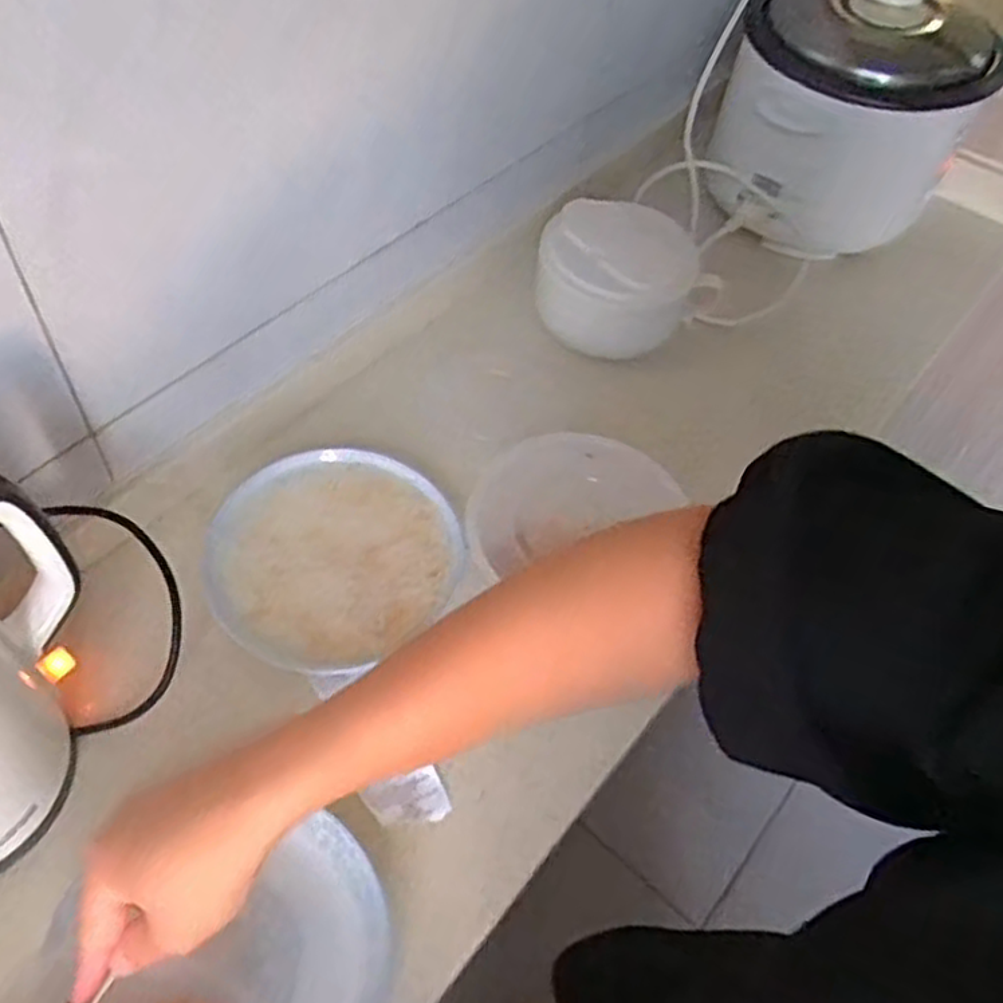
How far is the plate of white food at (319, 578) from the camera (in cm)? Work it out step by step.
Opposite edges: (204, 560), (464, 560)
Physical size ≈ 20.3 cm
Apparent size = 464 - 204 = 260 px
Focal length ≈ 860 px
Distance = focal length · physical size / apparent size = 860 · 20.3 / 260 = 67.1 cm
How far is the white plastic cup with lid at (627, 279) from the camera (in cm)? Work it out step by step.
Opposite edges: (534, 277), (700, 277)
Physical size ≈ 15.9 cm
Apparent size = 700 - 534 = 166 px
Distance = focal length · physical size / apparent size = 860 · 15.9 / 166 = 82.4 cm
